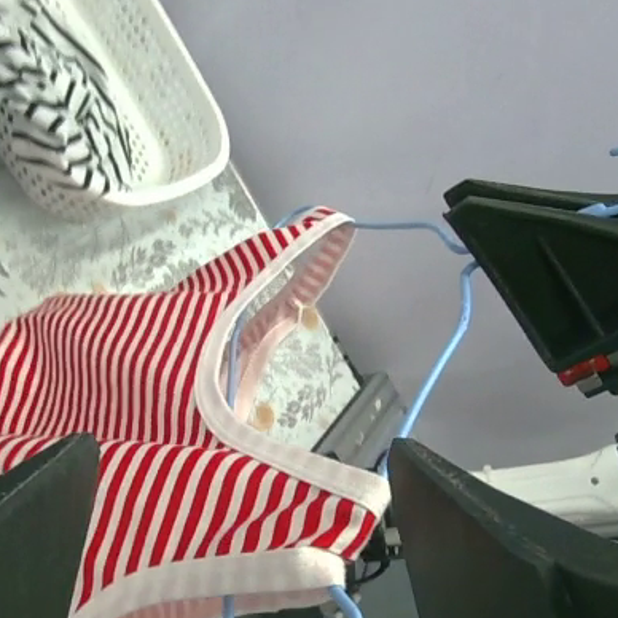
**If the frame stays fixed, which way must the picture move to put the hook at 598,209 in the centre, left or right?
[A] left [B] right**
[A] left

**Stitching this image onto the right end of a panorama, would the hook at 598,209 sit nearer the stitch line than the far edge?
[A] no [B] yes**
[A] no

